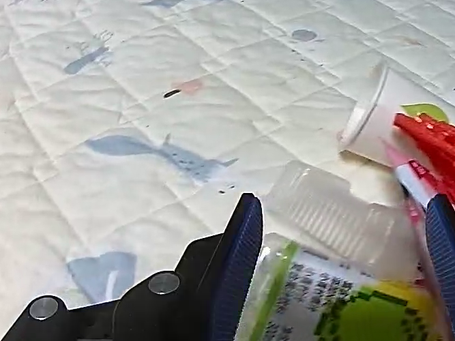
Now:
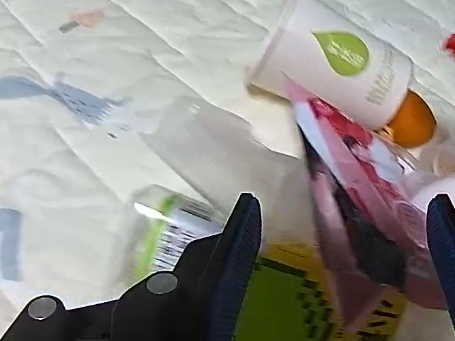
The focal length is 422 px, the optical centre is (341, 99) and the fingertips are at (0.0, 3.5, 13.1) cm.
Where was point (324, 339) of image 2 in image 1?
out of view
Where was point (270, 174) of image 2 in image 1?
[378, 227]
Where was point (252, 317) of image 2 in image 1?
out of view
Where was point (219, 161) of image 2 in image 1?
[330, 215]
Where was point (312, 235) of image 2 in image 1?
[413, 272]
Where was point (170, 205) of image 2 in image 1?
[292, 250]
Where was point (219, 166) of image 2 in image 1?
[331, 219]
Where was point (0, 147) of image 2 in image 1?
[111, 198]
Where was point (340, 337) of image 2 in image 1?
out of view
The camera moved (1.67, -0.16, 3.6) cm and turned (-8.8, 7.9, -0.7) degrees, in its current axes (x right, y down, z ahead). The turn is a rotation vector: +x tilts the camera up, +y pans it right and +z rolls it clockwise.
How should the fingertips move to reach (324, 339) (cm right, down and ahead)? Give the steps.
In image 1: out of view, so can't triangulate
Depth by eye ≈ 14.0 cm
Right of the camera ≈ -0.6 cm
Down from the camera ≈ 9.0 cm
Offset = (right, down, depth) - fingertips = (-0.6, 9.0, 14.0) - (0.0, 3.5, 13.1) = (-0.6, 5.5, 0.9) cm
If I closed now, would that point be between the fingertips? no
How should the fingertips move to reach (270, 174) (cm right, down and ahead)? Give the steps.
In image 1: (378, 227)
Lens distortion: small
With the camera's turn undone = (378, 227) rotated by (8.8, -7.9, 0.7) degrees = (318, 159)
Disparity in x = 318 - 270 = 48 px
Pixels from centre = 318 - 341 = -23 px
Depth = (focal length * move right - pixels from centre * move ahead) / disparity = (422 * 1.67 - (-23) * 3.6) / 48 = (704.74 - (-82.8)) / 48 = 787.54 / 48 = 16.4 cm
Right of the camera = (x - centre x) * depth / focal length = (270 - 341) * 16.4 / 422 = -2.8 cm
Down from the camera = (y - centre y) * depth / focal length = (174 - 99) * 16.4 / 422 = 2.9 cm
Offset = (right, down, depth) - fingertips = (-2.8, 2.9, 16.4) - (0.0, 3.5, 13.1) = (-2.8, -0.6, 3.3) cm
If I closed now, would that point be between the fingertips? no
